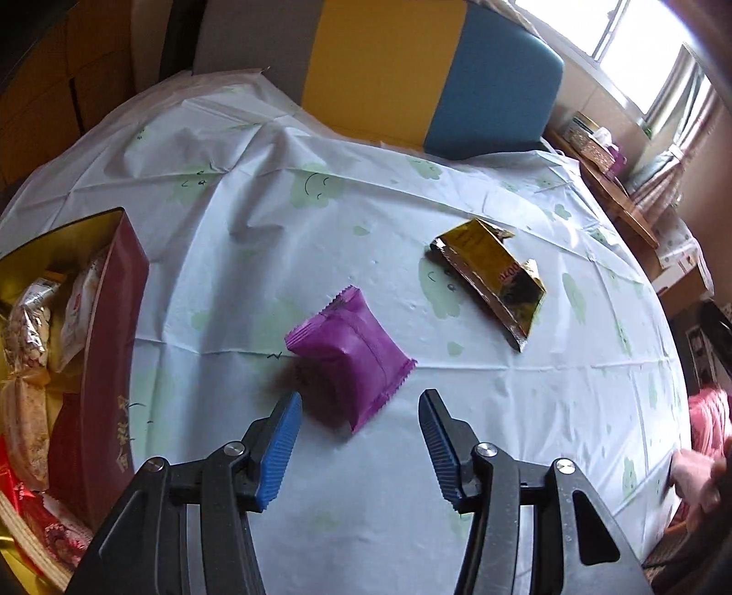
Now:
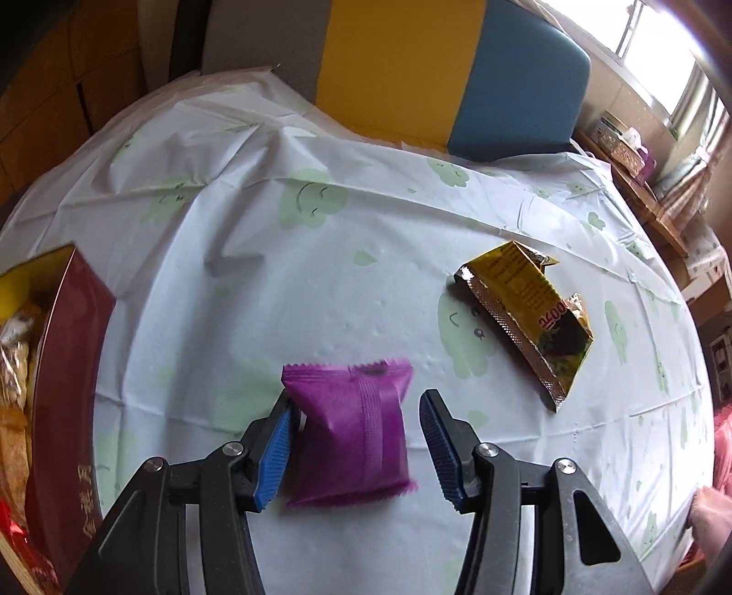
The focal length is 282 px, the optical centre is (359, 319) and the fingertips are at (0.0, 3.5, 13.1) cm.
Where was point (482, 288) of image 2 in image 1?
[452, 253]
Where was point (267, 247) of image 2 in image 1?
[285, 220]
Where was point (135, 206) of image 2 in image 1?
[157, 188]
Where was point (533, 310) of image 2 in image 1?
[493, 268]
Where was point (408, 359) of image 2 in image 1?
[397, 301]
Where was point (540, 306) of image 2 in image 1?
[499, 266]
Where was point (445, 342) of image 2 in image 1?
[425, 292]
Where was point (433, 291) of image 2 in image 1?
[413, 255]
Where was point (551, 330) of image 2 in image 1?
[509, 284]
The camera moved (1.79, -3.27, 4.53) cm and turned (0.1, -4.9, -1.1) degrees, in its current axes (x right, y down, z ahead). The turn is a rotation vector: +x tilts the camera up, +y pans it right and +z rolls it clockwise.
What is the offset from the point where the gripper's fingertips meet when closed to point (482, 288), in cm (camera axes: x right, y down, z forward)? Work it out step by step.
Match in image 1: (452, 253)
Lens distortion: small
Corrected for the turn = (452, 253) rotated by (-0.1, 4.9, 1.1) degrees = (481, 253)
Disparity in y = 253 − 288 = -35 px
Pixels from centre = 253 − 319 = -66 px
Depth = (focal length × move down − pixels from centre × move ahead) ÷ disparity = (282 × (-3.27) − (-66) × 4.53) ÷ (-35) = (-922.14 − (-298.98)) ÷ (-35) = -623.16 ÷ (-35) = 17.8 cm
Right of the camera ≈ 8.3 cm
Down from the camera ≈ -2.1 cm
From the fingertips = (right, down, depth) − fingertips = (8.3, -2.1, 17.8) − (0.0, 3.5, 13.1) = (8.3, -5.6, 4.7) cm
Between the fingers? no
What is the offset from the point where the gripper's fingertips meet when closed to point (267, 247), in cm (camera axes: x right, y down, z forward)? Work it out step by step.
Match in image 1: (285, 220)
Lens distortion: small
Corrected for the turn = (285, 220) rotated by (-0.1, 4.9, 1.1) degrees = (312, 221)
Disparity in x = 312 − 267 = 45 px
Pixels from centre = 312 − 359 = -47 px
Depth = (focal length × move right − pixels from centre × move ahead) ÷ disparity = (282 × 1.79 − (-47) × 4.53) ÷ 45 = (504.78 − (-212.91)) ÷ 45 = 717.69 ÷ 45 = 15.9 cm
Right of the camera ≈ -5.5 cm
Down from the camera ≈ -4.4 cm
From the fingertips = (right, down, depth) − fingertips = (-5.5, -4.4, 15.9) − (0.0, 3.5, 13.1) = (-5.5, -7.9, 2.8) cm
Between the fingers? no
